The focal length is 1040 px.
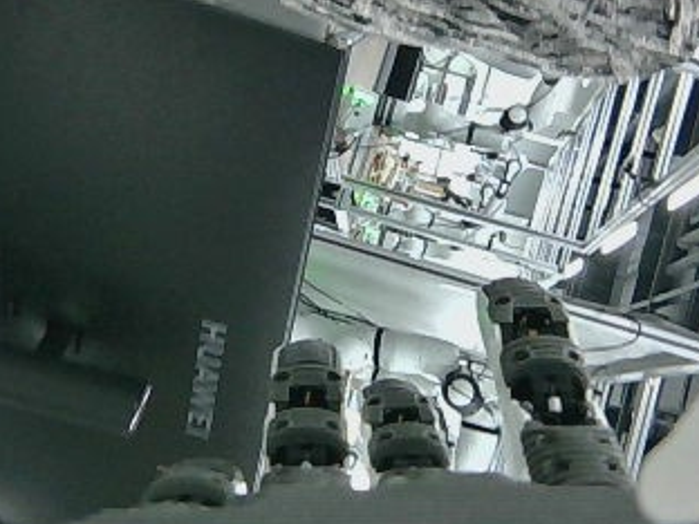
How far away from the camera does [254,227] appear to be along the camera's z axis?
0.675 meters

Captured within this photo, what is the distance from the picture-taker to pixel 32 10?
2.150ft

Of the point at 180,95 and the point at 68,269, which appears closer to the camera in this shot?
the point at 180,95

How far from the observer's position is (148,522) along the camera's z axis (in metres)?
0.120

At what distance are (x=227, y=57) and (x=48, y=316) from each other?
0.897ft

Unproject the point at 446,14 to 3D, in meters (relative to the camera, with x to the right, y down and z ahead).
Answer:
(0.143, -0.363, 1.512)

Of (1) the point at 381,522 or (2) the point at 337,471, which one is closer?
(1) the point at 381,522

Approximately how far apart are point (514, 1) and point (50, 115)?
0.956 meters

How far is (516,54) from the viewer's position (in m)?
1.544

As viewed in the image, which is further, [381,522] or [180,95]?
[180,95]

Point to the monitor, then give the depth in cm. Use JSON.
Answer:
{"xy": [104, 269], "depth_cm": 73.8}

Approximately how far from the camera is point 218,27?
61.6 centimetres

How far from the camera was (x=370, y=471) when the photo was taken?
24.5 cm

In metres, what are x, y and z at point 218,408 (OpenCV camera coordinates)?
(-0.096, 0.107, 0.765)

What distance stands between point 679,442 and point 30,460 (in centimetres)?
85.4

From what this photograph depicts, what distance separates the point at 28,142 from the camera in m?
0.707

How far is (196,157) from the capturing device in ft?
2.178

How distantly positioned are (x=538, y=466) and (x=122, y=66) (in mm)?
503
